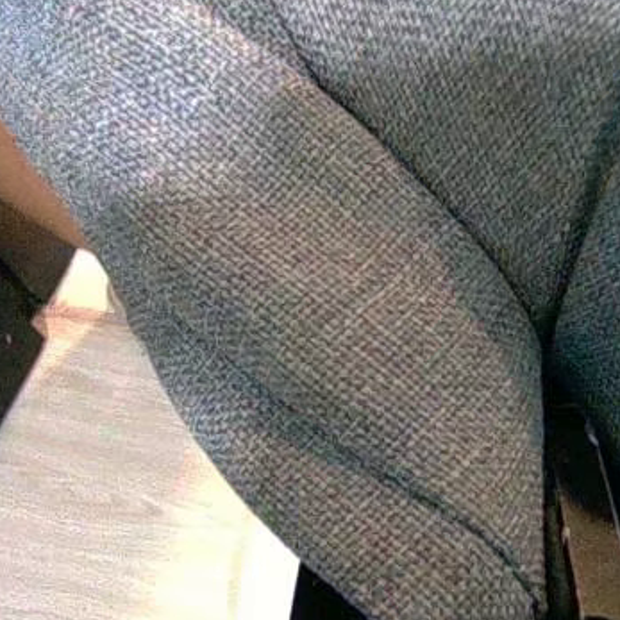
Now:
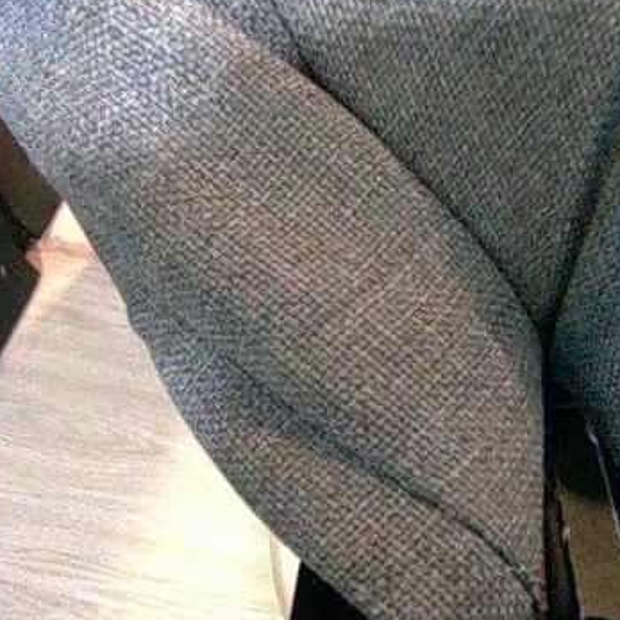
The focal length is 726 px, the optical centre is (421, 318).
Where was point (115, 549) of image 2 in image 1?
[109, 612]
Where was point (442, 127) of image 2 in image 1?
moved
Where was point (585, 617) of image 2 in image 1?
on the gripper
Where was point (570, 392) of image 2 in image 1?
on the gripper
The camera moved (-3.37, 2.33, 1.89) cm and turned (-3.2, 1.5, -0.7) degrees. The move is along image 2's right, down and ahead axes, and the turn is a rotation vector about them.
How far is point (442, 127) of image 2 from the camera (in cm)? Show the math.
Match in image 1: it moved, so can't triangulate
Estimated depth ≈ 7.4 cm
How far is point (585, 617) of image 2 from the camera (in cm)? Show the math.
Match in image 1: it moves with the camera, so can't triangulate
Estimated depth ≈ 6.5 cm
